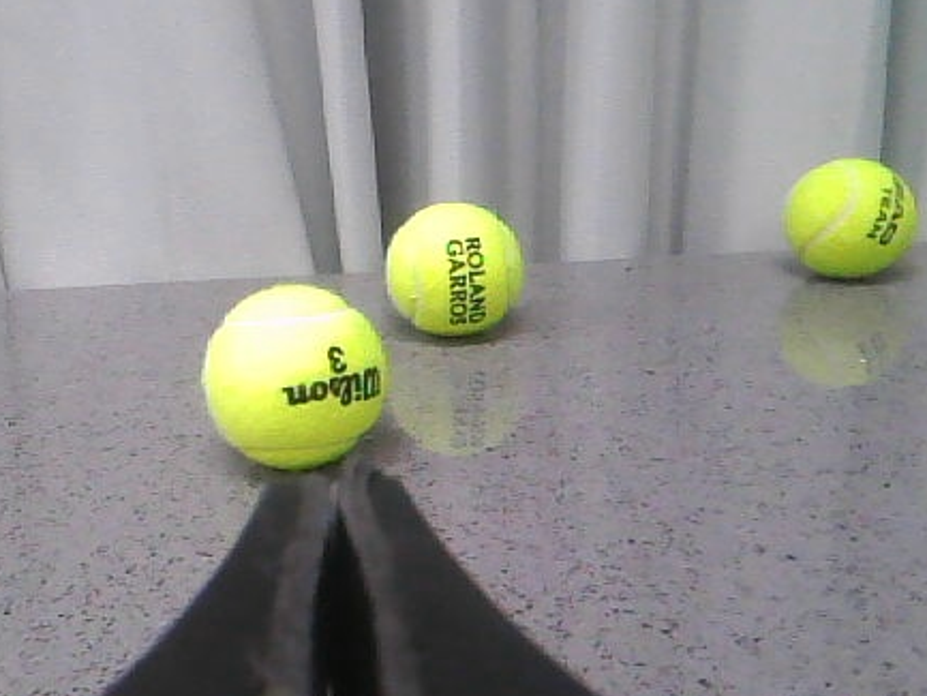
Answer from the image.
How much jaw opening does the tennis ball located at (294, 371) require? About 2.7 inches
